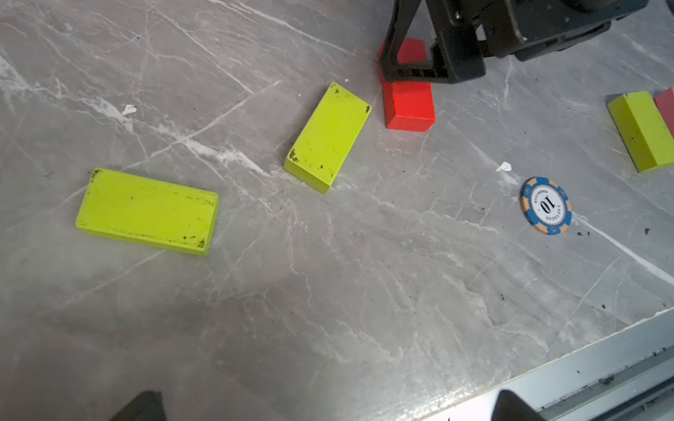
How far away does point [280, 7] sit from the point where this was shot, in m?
0.242 meters from the camera.
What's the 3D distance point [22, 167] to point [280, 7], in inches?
Just about 7.1 inches.
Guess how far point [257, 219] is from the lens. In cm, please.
Somewhere near 19.5 centimeters.
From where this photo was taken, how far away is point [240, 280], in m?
Point [240, 280] sits about 0.183 meters away.
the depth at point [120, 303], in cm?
I'd say 16.6 centimeters.
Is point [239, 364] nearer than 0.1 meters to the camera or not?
no
